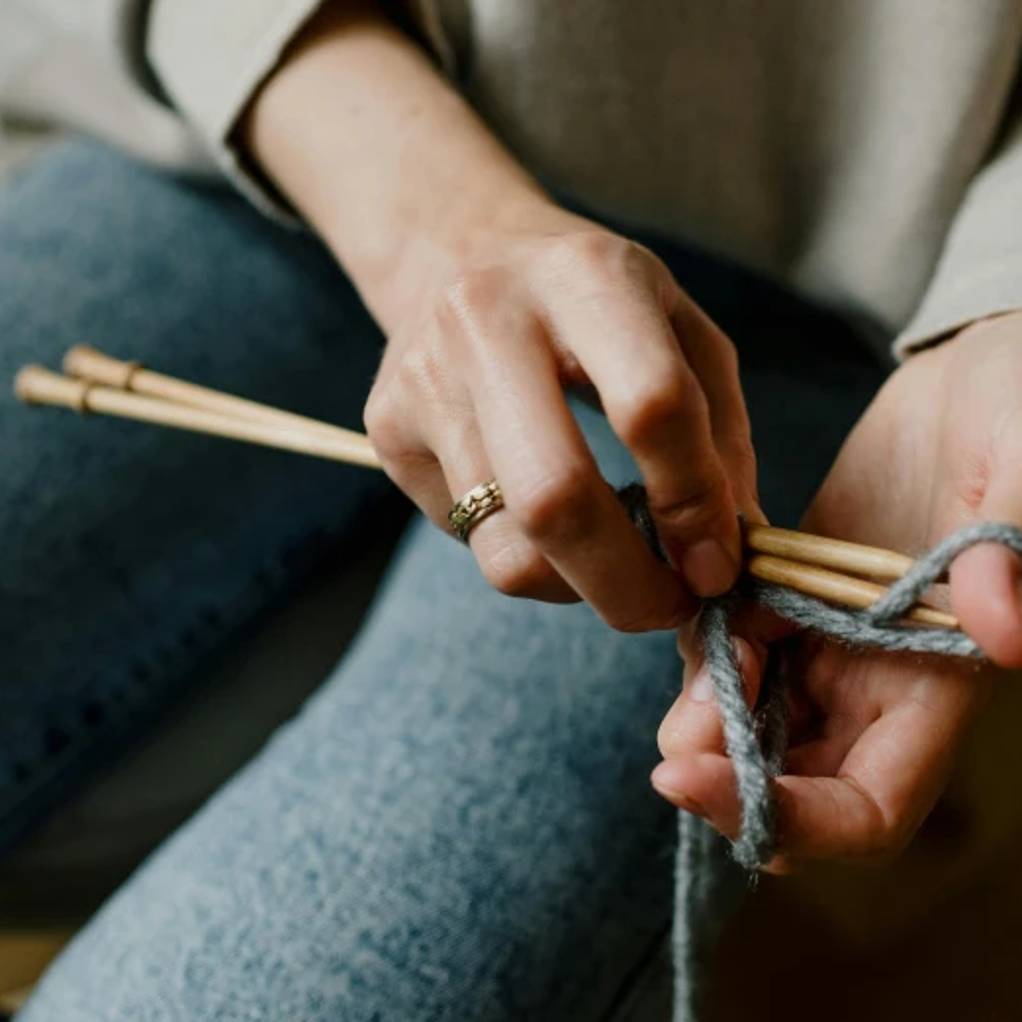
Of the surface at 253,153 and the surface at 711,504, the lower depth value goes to the surface at 711,504.
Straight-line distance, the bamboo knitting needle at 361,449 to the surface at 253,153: 119 millimetres.
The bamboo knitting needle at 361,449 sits 469 millimetres from the camera.
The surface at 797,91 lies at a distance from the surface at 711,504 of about 167 millimetres.
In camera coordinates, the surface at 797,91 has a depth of 521 millimetres.
